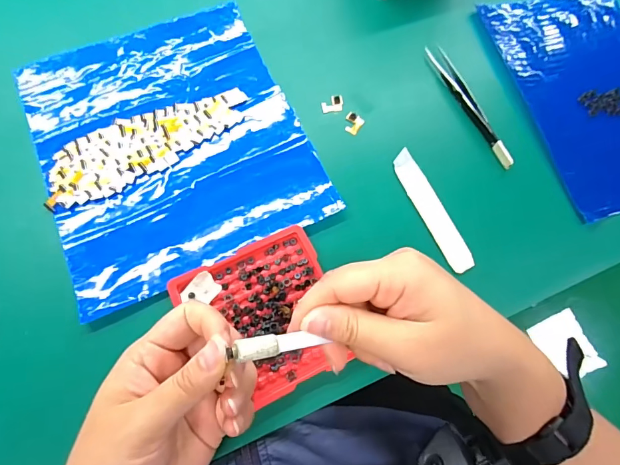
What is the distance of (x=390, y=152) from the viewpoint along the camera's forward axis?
323 millimetres

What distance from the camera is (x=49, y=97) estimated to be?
335mm

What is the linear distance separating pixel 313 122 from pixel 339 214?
0.083 meters

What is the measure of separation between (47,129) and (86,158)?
0.049m

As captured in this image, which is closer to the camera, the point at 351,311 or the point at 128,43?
the point at 351,311

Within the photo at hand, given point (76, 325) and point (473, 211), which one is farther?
point (473, 211)

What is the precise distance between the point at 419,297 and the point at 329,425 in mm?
200

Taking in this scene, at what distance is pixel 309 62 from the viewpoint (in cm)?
35.7

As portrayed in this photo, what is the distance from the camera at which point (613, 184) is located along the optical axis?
323mm

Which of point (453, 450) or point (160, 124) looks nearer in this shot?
point (453, 450)

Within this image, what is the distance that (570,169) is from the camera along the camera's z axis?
12.74 inches

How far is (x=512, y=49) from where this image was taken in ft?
1.183

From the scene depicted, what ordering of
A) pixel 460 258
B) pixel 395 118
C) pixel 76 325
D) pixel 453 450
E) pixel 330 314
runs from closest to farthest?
1. pixel 330 314
2. pixel 453 450
3. pixel 76 325
4. pixel 460 258
5. pixel 395 118

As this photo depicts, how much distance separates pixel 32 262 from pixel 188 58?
0.662 ft

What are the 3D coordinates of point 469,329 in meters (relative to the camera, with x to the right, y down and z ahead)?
(0.077, 0.047, 0.194)

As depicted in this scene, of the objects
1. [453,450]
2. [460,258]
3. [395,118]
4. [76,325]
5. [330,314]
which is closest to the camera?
[330,314]

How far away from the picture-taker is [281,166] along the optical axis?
319 mm

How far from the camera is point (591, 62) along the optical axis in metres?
0.358

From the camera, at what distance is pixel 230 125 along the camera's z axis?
0.326 m

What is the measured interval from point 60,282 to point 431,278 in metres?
0.243

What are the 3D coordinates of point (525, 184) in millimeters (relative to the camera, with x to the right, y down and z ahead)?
(172, -38, 321)

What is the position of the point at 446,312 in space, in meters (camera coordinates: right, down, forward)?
(0.065, 0.038, 0.194)

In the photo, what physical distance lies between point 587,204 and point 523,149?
0.064m
